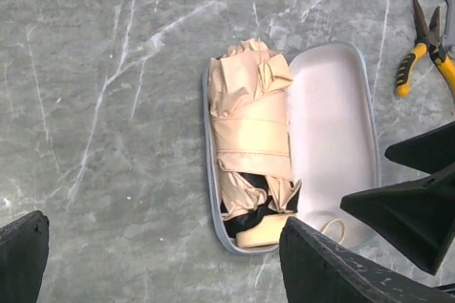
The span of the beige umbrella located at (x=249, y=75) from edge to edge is 61 millimeters.
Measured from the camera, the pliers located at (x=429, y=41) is 504 millimeters away.
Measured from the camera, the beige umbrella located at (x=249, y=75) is 341 millimeters away.
